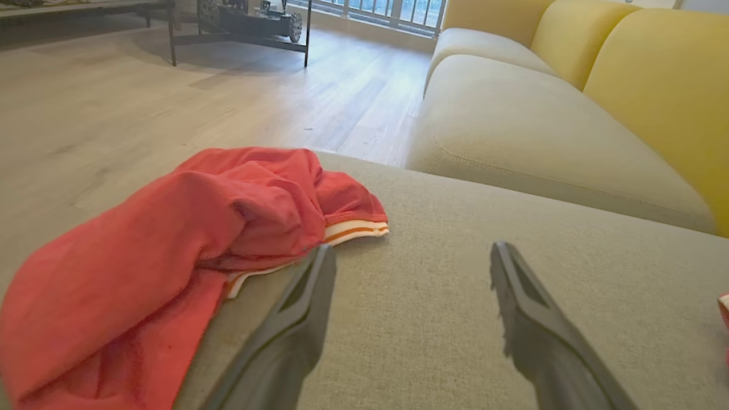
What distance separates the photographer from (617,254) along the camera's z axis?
36.1cm

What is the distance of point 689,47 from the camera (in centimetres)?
91.0

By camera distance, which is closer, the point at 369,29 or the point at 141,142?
the point at 141,142

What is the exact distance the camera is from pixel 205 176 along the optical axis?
238 mm

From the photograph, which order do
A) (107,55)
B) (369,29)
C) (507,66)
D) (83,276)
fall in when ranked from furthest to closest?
(369,29) > (107,55) > (507,66) > (83,276)

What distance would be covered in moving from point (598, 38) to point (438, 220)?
1.607 metres

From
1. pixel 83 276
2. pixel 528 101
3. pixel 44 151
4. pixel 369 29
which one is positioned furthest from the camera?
pixel 369 29

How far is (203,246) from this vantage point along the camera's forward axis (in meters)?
0.239

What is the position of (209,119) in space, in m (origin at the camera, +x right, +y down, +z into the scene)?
(-0.558, -0.309, 1.507)

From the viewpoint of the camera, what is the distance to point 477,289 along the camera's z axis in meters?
0.292

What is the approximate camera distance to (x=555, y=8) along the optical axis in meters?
2.251

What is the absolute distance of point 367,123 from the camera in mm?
1750

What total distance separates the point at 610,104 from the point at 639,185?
76.1 cm

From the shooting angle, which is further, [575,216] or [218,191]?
[575,216]

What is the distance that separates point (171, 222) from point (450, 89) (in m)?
0.908

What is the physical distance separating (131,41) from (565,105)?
7.262 feet

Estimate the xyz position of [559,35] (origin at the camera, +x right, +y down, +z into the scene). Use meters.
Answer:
(1.029, -0.904, 1.998)

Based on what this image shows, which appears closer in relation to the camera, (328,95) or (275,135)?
(275,135)

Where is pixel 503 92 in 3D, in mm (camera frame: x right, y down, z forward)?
(372, -302, 1026)

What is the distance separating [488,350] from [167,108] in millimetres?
1578

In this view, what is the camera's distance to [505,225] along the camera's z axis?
0.382 m

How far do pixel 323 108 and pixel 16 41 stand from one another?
1.448 metres

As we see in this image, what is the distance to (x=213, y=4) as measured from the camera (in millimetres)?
2673
